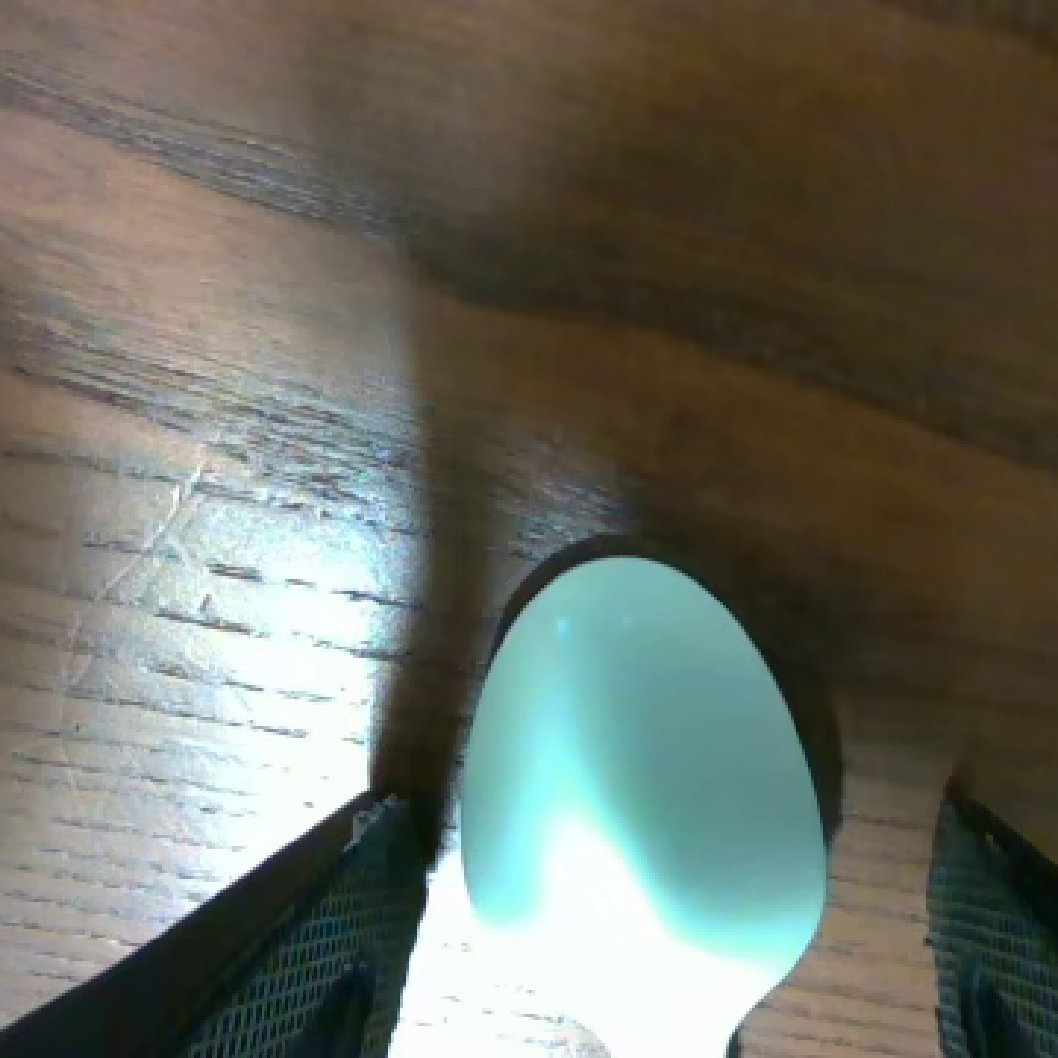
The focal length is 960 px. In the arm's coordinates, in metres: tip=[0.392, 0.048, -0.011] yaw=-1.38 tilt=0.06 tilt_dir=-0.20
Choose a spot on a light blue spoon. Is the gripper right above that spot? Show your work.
Light blue spoon: pixel (642, 809)
Spot straight below the gripper: (659, 875)
Error right in the picture: about -0.001 m
Error up in the picture: about 0.014 m
Picture right, in the arm's axes = (cos(yaw), sin(yaw)) = (cos(-1.38), sin(-1.38)) = (0.190, -0.982)
Picture up, in the arm's axes = (-sin(yaw), cos(yaw)) = (0.982, 0.190)
Move = error right * picture right + error up * picture up = -0.001 * (0.190, -0.982) + 0.014 * (0.982, 0.190) = (0.014, 0.004) m
New position = tip + move = (0.392, 0.048) + (0.014, 0.004) = (0.406, 0.052) m
Distance to move = sqrt(0.014^2 + 0.004^2) = 0.015 m
Lined up (within 0.02 m)? 0.015 < 0.02, so yes
